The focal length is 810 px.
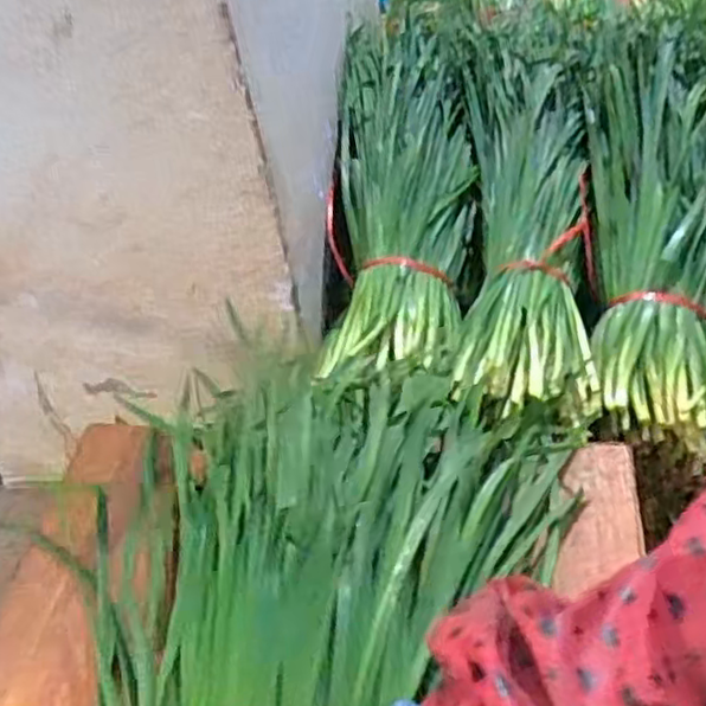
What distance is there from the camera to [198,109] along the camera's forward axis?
1.767 feet

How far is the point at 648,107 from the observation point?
695 millimetres

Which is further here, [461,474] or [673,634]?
[461,474]

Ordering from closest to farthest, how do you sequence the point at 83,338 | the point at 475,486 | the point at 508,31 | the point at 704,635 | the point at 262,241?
the point at 704,635, the point at 475,486, the point at 262,241, the point at 83,338, the point at 508,31

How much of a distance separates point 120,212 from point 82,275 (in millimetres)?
76

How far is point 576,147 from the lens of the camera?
2.314ft

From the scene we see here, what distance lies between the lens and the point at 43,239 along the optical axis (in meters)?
0.637

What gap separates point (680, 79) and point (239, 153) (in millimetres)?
422

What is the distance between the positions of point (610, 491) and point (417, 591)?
15.2 cm

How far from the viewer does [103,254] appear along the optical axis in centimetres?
64.0

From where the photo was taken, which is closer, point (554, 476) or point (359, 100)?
point (554, 476)

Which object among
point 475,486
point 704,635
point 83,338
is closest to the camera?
point 704,635

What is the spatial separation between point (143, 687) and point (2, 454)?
0.471m

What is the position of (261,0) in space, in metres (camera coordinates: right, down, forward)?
(-0.117, -0.451, 1.028)

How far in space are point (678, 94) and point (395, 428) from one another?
1.378ft

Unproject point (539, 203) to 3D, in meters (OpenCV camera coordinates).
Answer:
(0.159, -0.128, 0.676)

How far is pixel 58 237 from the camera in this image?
2.083 feet

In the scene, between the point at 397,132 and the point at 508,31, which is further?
the point at 508,31

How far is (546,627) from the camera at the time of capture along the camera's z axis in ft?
1.044

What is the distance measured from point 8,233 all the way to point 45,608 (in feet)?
0.953

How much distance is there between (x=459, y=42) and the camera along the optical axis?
31.87 inches

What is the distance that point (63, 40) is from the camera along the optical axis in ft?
1.688

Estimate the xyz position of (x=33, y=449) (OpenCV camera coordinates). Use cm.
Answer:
(-31.7, 9.5, 83.9)
